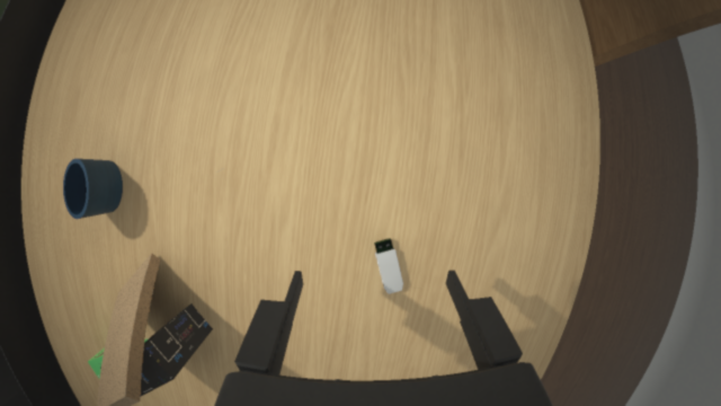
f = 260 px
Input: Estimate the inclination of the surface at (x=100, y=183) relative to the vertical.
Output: Approx. 0 deg
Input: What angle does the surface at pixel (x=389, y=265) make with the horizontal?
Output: Approx. 0 deg
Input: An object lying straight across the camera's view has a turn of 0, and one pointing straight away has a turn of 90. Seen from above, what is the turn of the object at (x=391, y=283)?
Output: Approx. 76 deg
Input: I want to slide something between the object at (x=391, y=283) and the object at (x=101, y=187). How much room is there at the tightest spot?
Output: Approx. 10.1 inches
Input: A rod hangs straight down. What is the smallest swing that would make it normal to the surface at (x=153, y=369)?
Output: Approx. 0 deg
